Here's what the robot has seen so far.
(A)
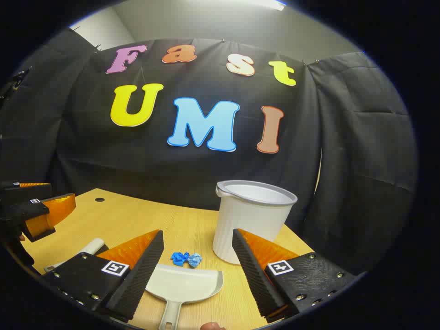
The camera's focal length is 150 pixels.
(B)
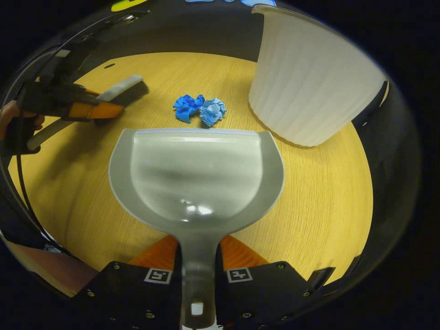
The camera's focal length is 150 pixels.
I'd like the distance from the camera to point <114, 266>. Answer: 5.2 cm
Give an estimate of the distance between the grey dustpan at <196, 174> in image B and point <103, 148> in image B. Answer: 15.9 cm
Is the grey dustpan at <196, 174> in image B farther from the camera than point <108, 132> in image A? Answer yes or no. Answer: no
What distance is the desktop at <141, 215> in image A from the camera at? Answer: 50.9 cm
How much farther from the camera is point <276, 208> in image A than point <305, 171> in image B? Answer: 9.2 cm
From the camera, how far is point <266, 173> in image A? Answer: 84.3 cm
